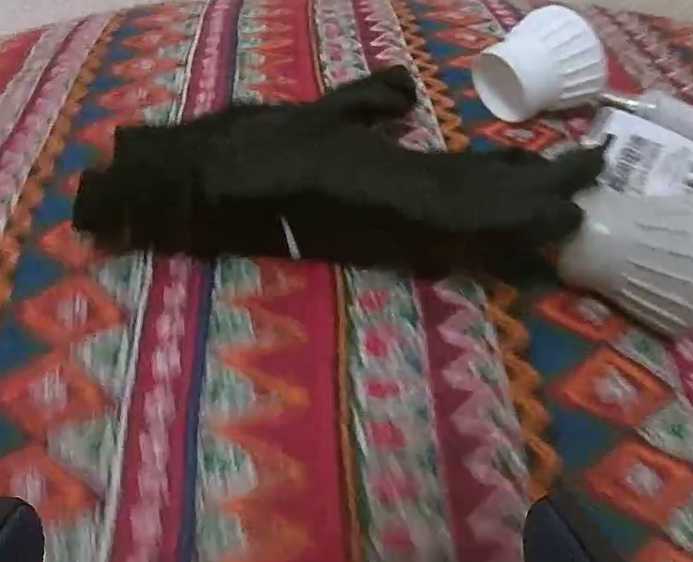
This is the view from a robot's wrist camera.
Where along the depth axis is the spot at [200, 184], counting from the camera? 0.239 m
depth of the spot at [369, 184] 0.234 m
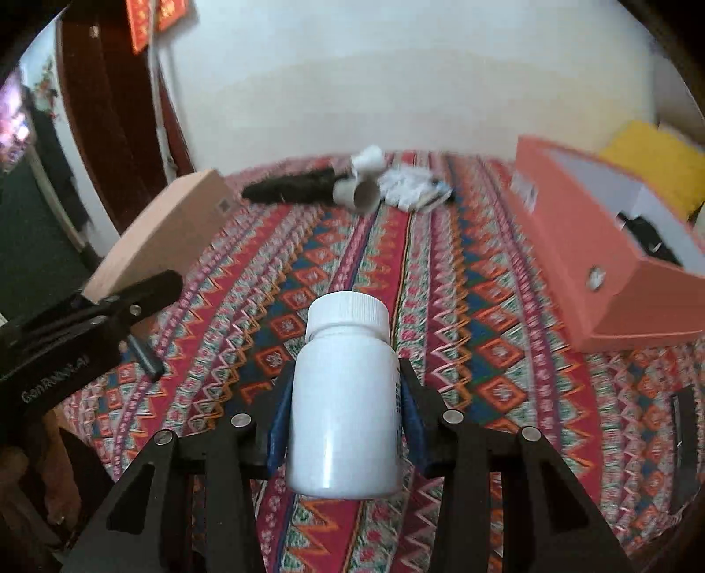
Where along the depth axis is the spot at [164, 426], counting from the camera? 0.202 m
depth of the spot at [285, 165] 0.667 m
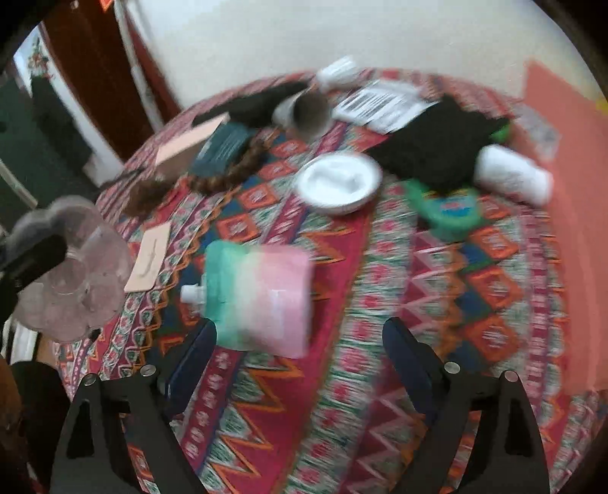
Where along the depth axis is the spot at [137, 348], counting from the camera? 0.159 m
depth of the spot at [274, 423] 0.111 m
